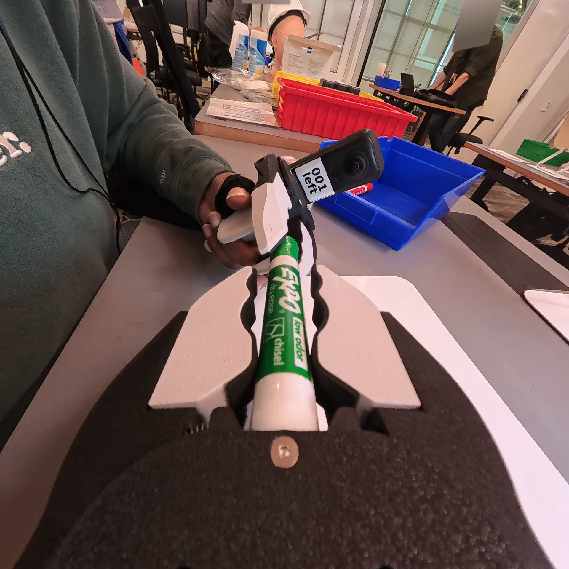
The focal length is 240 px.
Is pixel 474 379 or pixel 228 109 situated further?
pixel 228 109

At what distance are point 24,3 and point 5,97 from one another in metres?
0.078

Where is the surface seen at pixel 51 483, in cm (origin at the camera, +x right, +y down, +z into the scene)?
(-13.2, 11.3, 13.6)

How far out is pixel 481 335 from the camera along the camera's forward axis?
0.288m

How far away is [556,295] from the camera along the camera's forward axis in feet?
1.243

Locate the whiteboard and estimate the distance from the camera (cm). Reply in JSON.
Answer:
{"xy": [400, 311], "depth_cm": 28.9}

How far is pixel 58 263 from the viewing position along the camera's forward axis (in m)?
0.183

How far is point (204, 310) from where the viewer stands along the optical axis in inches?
3.72

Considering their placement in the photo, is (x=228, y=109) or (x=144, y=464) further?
(x=228, y=109)

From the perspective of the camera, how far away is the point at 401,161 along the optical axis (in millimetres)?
566

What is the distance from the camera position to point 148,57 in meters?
2.556

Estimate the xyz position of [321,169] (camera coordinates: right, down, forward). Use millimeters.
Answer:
(36, -114, 237)

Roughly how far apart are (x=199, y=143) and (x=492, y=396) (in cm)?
42.7

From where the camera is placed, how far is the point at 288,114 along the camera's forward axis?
701 mm

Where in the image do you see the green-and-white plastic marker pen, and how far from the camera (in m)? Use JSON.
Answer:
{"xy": [284, 338], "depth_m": 0.079}

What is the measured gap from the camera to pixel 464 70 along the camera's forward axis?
2.671 m

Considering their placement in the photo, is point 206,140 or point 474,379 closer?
point 474,379

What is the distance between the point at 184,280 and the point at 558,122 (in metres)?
6.075

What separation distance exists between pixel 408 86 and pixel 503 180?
6.731 feet
